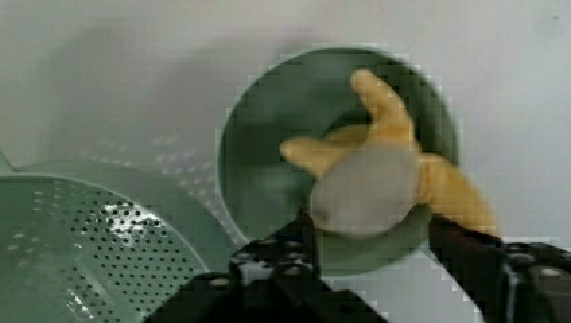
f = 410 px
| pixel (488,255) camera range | 0.13 m |
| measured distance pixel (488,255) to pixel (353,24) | 0.21 m |
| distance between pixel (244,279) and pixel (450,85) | 0.23 m |
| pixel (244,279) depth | 0.11 m |
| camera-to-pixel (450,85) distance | 0.28 m |
